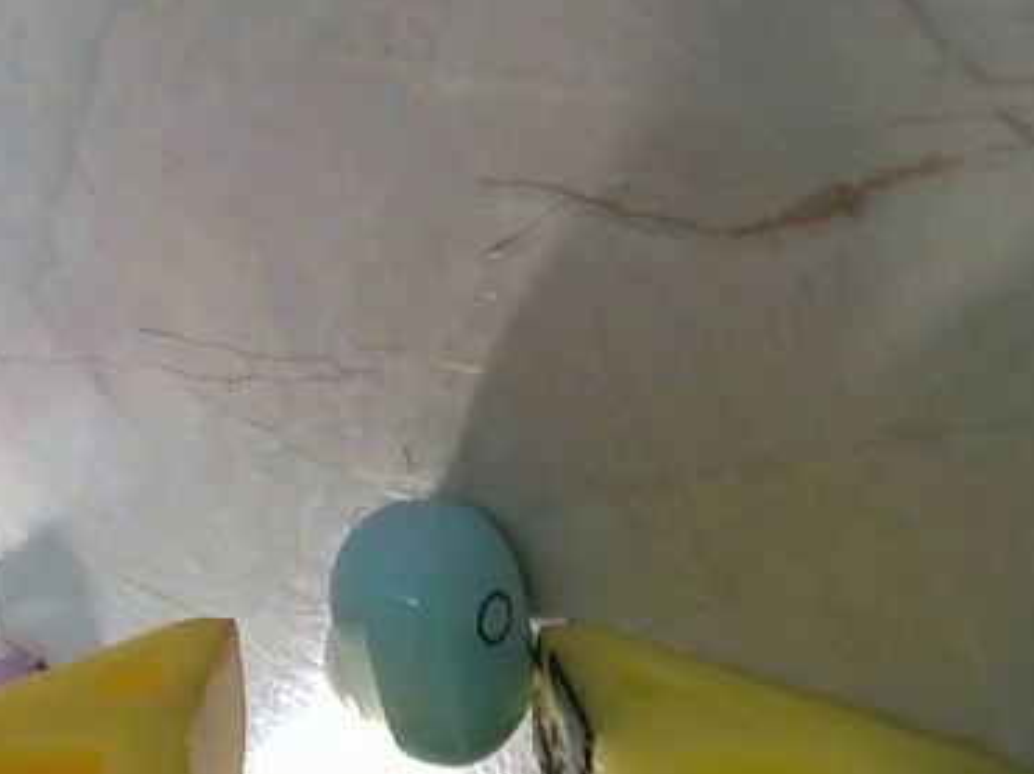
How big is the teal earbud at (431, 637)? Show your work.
True span ≈ 2.1 cm
Edges: (431, 499), (431, 764)
Apparent span = 764 - 499 = 265 px
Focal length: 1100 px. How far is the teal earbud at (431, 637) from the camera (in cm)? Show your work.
Distance from the camera = focal length × true span / apparent span = 1100 × 2.1 / 265 = 8.7 cm
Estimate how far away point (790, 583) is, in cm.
7.3
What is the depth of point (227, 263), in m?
0.100
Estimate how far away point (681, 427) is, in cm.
7.3
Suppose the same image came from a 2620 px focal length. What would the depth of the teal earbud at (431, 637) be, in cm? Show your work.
Distance from the camera = focal length × true span / apparent span = 2620 × 2.1 / 265 = 20.8 cm
